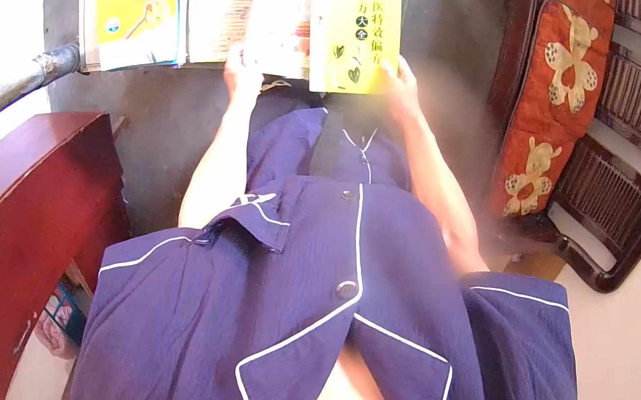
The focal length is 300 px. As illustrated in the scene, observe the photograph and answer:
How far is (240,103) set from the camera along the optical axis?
19.18 inches

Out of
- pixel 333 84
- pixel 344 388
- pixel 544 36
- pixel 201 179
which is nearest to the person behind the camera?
pixel 344 388

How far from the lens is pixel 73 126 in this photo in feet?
3.306

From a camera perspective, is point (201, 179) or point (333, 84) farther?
point (333, 84)

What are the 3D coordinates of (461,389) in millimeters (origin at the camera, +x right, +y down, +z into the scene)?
(95, 127, 158)

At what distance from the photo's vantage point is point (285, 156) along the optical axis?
0.459 m

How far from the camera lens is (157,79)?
1.170 m

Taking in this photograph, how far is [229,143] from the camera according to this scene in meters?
0.451

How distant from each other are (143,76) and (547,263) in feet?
7.088

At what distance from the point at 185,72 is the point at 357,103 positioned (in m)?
0.953

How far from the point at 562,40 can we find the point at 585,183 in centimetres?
65.9

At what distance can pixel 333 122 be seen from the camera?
1.712 feet

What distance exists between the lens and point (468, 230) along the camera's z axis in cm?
38.4

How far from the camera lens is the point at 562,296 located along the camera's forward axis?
0.774 feet

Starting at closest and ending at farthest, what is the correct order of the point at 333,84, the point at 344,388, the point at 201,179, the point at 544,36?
the point at 344,388 → the point at 201,179 → the point at 333,84 → the point at 544,36

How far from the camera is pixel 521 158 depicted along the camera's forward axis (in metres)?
1.034

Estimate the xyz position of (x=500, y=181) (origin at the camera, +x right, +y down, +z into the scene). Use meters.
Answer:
(0.752, -0.076, 1.103)

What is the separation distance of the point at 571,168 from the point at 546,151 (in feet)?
0.673

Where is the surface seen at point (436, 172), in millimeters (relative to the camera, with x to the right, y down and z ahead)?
(176, -41, 432)

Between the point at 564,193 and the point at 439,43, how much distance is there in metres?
0.890

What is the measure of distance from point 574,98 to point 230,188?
4.201 ft
